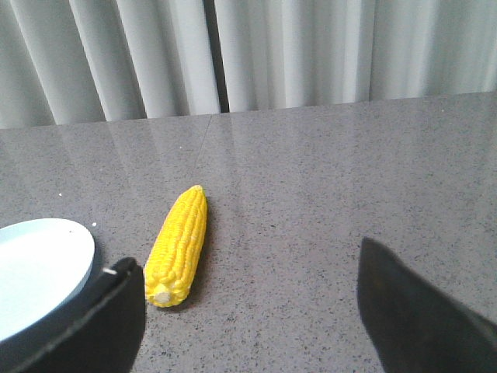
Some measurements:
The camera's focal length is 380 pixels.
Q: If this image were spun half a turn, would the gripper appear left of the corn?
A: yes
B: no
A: A
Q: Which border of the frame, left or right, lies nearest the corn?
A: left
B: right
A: A
